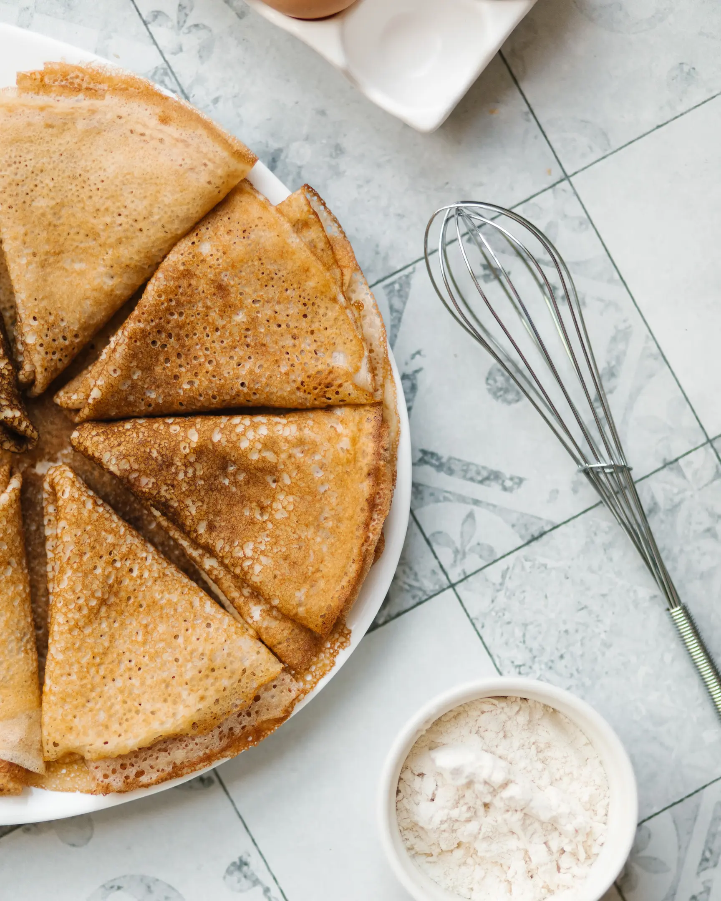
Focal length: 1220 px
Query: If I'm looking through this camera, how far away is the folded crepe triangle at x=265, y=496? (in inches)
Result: 17.7 in
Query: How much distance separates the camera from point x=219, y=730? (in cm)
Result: 45.3 cm
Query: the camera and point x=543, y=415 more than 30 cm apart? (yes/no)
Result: Yes
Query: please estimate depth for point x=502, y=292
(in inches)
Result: 19.4 in
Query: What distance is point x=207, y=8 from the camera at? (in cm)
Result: 48.8 cm
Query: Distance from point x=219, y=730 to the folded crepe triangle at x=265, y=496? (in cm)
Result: 8.9 cm
